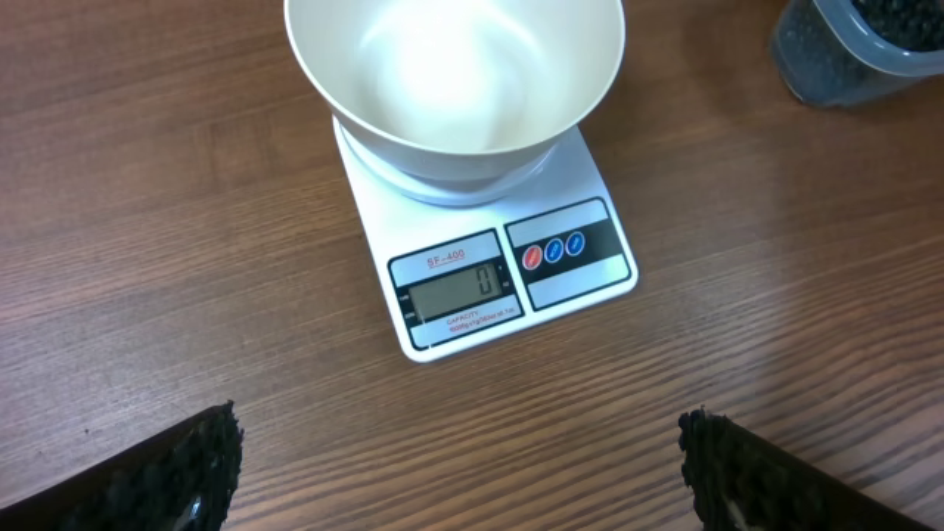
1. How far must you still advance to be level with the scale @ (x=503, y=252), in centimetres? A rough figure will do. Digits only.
19
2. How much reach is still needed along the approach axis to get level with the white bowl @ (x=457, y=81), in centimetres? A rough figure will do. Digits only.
24
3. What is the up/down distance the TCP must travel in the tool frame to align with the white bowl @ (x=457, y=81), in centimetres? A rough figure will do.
up 4
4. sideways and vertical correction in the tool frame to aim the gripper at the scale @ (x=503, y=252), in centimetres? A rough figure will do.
right 2; down 5
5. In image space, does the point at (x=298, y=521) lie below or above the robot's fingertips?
below
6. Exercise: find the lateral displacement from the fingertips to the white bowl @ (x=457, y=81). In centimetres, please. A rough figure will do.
left 1
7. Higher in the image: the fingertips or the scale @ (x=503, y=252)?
the scale @ (x=503, y=252)
